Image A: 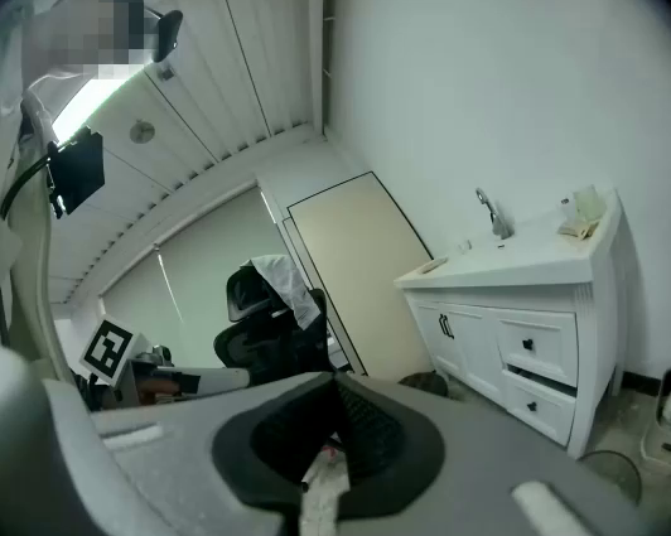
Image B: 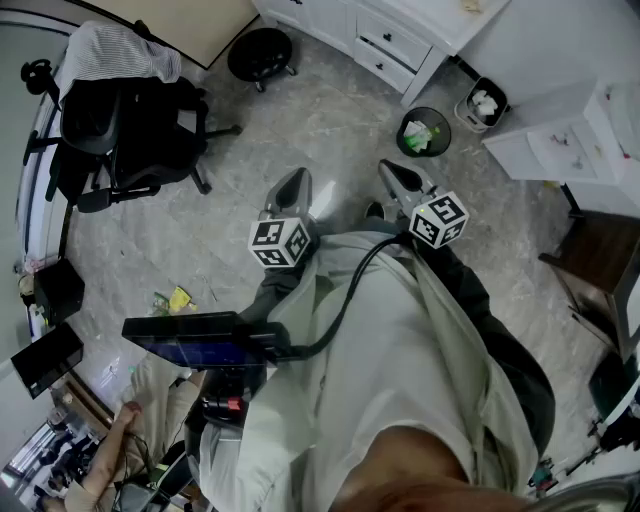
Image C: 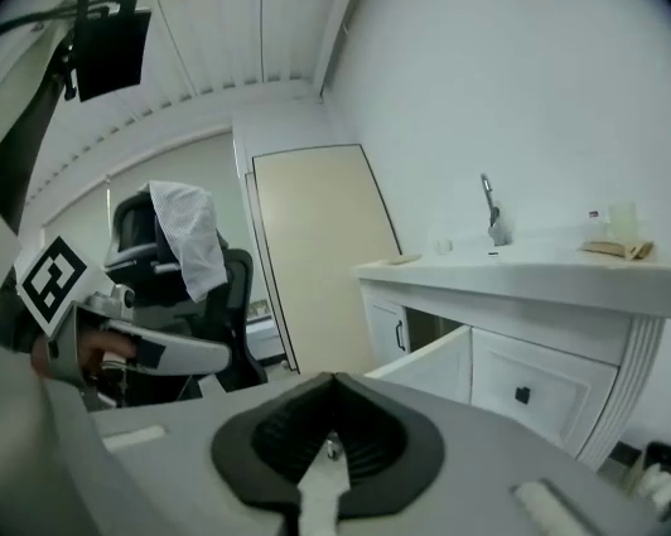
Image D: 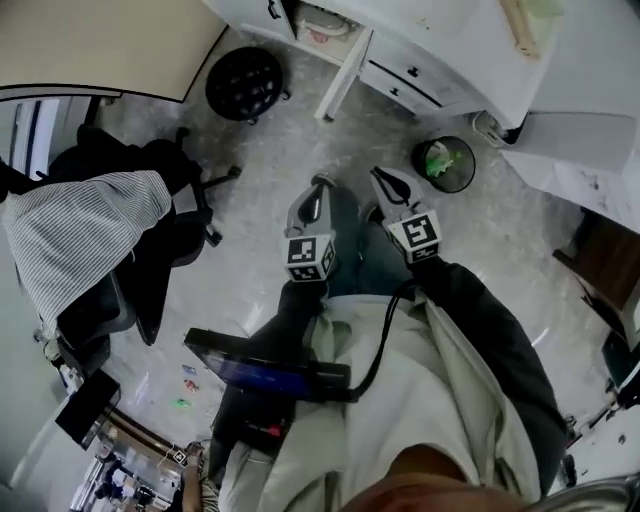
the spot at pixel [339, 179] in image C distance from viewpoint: 134.7 cm
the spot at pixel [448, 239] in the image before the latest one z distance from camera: 85.9 cm
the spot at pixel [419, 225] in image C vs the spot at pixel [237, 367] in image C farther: the spot at pixel [419, 225] in image C
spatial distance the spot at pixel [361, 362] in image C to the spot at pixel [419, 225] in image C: 92.3 cm
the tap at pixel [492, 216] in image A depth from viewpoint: 70.6 cm
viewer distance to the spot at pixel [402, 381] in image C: 30.8 cm
